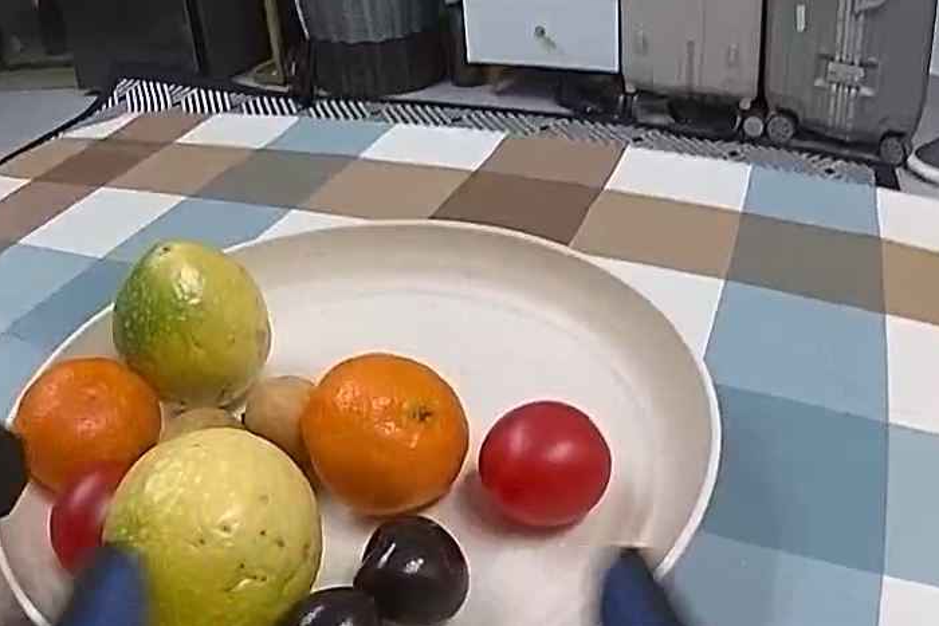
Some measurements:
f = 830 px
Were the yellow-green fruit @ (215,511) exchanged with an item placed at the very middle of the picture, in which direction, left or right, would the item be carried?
Left

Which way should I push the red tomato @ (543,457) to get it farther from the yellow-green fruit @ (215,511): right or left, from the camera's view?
Right

